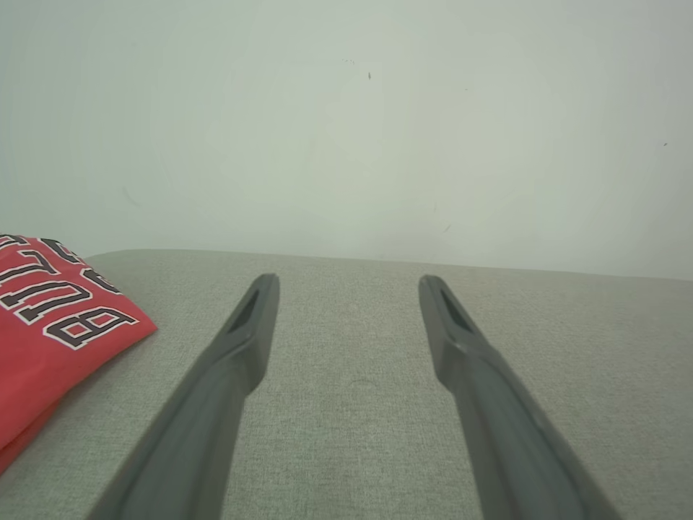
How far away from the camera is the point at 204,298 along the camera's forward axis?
0.360m

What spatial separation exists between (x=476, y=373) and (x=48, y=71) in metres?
0.734

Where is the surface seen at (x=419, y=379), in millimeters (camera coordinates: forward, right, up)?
(279, 59, -96)

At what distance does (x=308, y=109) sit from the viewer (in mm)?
576

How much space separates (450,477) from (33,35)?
0.771m

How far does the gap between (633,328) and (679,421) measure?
0.137 metres

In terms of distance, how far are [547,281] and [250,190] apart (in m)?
0.489

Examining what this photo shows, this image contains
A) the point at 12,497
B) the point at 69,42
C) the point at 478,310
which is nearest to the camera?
the point at 12,497

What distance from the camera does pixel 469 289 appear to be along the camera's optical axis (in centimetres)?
43.5

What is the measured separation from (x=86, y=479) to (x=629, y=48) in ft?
2.878

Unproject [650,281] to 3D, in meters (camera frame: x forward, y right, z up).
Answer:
(0.528, 0.461, -0.032)

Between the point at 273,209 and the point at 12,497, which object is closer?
the point at 12,497

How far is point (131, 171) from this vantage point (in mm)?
587

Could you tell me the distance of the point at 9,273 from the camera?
0.772 ft

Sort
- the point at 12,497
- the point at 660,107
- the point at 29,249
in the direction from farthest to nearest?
1. the point at 660,107
2. the point at 29,249
3. the point at 12,497

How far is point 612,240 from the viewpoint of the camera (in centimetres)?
71.3

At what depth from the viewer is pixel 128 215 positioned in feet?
2.022

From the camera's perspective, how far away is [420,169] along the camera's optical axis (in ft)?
2.064

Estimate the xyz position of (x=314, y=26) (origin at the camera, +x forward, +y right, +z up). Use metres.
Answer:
(0.533, -0.049, 0.352)

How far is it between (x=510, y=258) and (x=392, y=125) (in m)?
0.355

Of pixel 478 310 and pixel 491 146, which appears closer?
pixel 478 310

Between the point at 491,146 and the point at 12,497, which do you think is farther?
the point at 491,146

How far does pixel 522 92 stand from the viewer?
0.594 meters
